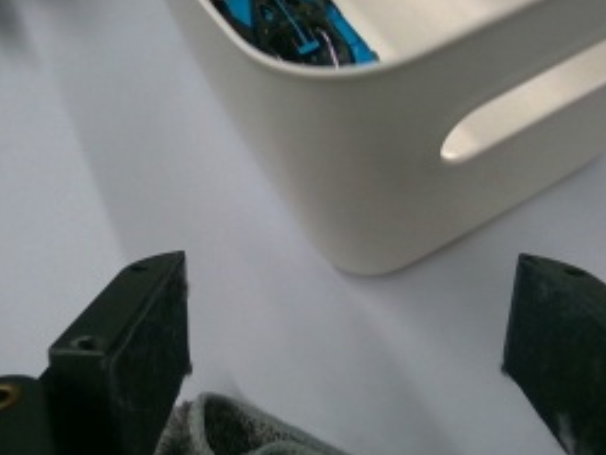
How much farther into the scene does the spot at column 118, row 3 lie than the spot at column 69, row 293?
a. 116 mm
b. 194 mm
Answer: a. 116 mm
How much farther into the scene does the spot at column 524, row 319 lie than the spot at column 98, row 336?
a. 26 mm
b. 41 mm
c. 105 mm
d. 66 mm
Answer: a. 26 mm
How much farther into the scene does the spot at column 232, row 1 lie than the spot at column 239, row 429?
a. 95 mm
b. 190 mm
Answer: a. 95 mm
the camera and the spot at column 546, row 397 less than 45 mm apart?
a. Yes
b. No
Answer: b. No
